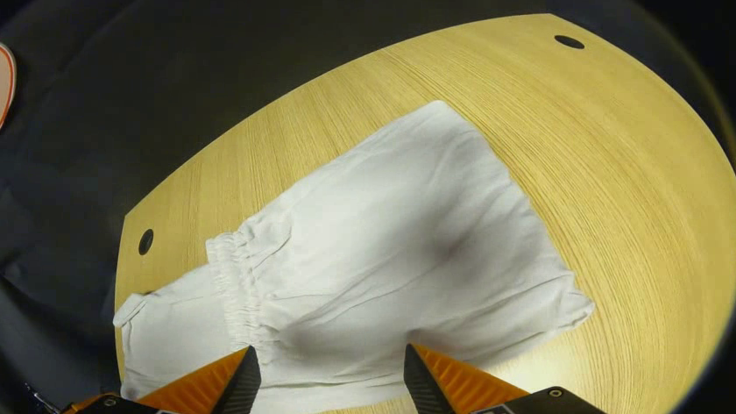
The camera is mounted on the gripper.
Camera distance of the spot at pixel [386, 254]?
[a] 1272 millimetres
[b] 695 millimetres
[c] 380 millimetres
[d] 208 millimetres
d
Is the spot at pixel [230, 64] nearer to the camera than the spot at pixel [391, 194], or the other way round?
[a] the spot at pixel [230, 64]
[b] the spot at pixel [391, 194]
b
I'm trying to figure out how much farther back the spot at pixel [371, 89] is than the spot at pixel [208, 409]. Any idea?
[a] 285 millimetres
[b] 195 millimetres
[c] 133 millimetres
a
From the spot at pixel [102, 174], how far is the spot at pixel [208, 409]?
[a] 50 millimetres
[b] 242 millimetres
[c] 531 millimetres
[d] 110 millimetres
c
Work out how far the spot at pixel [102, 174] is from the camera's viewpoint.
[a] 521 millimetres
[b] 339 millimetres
b
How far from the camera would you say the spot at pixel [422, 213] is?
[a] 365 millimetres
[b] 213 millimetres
b
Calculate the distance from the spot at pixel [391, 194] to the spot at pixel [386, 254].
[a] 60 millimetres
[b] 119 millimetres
a
